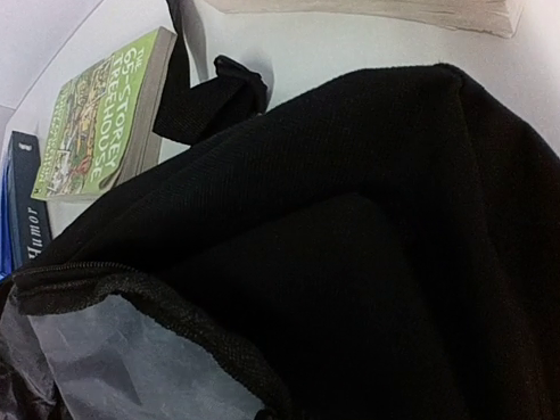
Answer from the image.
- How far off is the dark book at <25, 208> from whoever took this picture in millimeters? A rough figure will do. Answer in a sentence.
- The camera sees the dark book at <25, 208> at a depth of 376 mm.
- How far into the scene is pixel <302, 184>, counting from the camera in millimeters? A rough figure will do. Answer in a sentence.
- Pixel <302, 184> lies at roughly 122 mm from the camera.
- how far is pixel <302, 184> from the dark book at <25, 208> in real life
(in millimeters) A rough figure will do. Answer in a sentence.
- The Euclidean distance from the dark book at <25, 208> to pixel <302, 184> measures 386 mm.
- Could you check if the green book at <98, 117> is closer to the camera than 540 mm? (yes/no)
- Yes
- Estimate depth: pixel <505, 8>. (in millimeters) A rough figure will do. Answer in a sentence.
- The scene depth at pixel <505, 8> is 118 mm.
